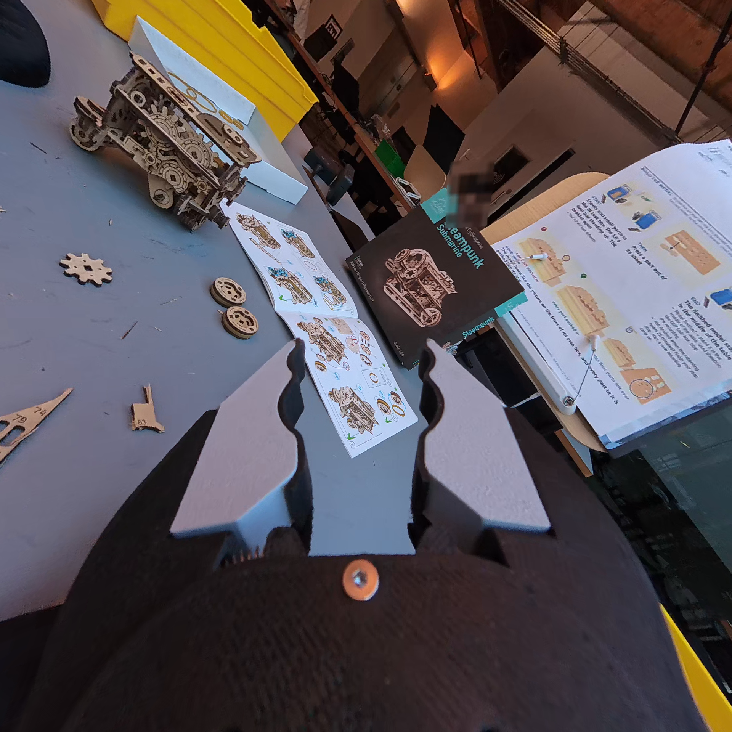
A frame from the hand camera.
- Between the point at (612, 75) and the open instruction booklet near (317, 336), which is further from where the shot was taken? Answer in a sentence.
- Comparing how far the open instruction booklet near (317, 336) and the point at (612, 75) are from the camera, the farther is the point at (612, 75).
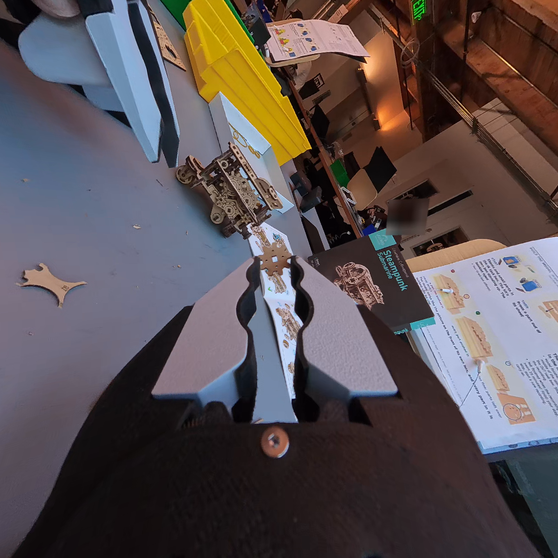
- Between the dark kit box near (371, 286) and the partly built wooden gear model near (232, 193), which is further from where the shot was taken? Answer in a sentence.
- Comparing how far the partly built wooden gear model near (232, 193) and the dark kit box near (371, 286) are from the camera, the farther is the dark kit box.
